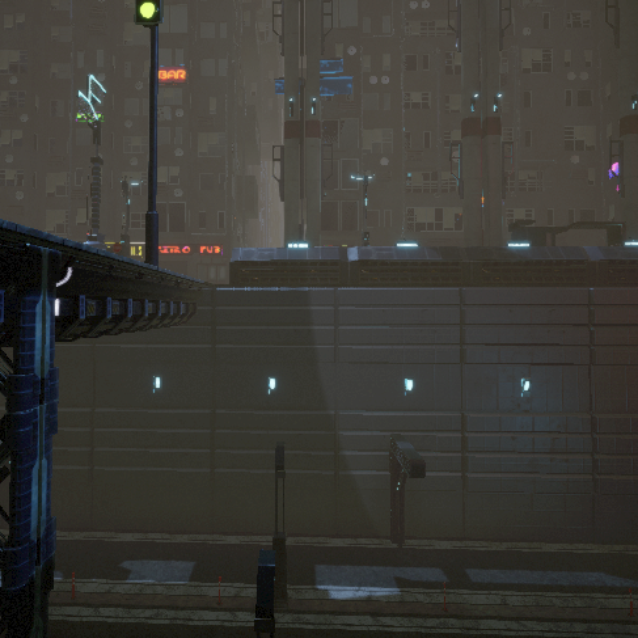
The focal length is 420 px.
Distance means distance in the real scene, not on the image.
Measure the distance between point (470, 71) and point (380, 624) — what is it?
27.9 metres

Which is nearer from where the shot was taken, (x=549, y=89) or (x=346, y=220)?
(x=346, y=220)

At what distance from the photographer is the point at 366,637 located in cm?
1485

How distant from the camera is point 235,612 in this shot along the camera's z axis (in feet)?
51.1

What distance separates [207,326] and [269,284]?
3.68 metres

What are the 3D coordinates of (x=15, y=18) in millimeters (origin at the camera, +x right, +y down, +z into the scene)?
(-23160, -22898, 28493)

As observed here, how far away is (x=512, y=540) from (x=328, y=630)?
10.9 m

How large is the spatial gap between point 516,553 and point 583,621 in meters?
4.06

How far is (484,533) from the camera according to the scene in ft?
70.3

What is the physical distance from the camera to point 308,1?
24.3 metres

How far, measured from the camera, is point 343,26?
98.3 feet

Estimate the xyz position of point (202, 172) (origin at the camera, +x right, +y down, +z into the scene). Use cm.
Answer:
(-908, -1141, 3106)

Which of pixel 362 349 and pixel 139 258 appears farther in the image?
pixel 139 258

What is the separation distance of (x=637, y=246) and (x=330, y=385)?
16.9m

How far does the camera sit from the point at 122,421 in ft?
65.9

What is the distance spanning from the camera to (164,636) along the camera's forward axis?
14229mm

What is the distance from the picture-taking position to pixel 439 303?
68.3ft

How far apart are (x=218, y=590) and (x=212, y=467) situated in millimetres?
5400

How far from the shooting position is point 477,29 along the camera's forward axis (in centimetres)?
2495

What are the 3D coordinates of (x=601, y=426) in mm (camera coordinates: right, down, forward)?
(13102, 4923, 21391)

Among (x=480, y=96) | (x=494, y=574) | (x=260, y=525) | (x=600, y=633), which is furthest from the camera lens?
(x=480, y=96)

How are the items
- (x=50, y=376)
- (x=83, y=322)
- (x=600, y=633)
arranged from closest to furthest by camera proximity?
(x=50, y=376) < (x=83, y=322) < (x=600, y=633)

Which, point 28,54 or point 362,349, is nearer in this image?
point 362,349
